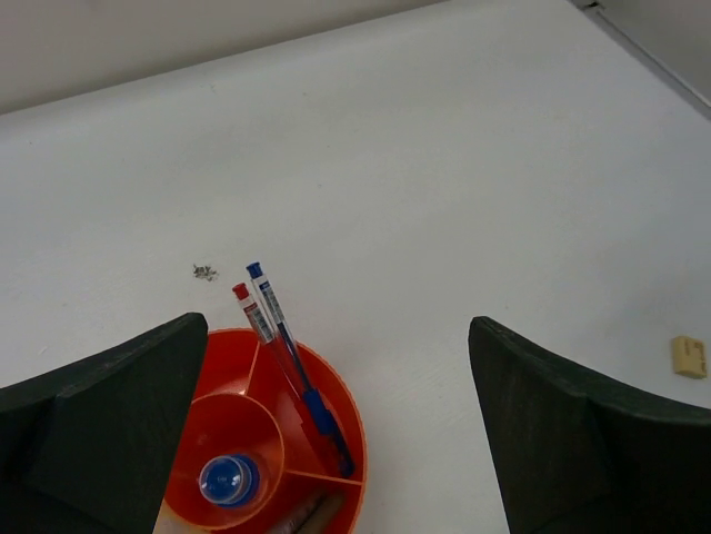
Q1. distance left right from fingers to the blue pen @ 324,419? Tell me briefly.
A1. 1.0 cm left or so.

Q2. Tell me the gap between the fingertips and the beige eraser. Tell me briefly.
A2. Around 37.3 cm, I'd say.

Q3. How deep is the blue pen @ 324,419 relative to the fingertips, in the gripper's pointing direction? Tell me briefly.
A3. 1.6 cm or so.

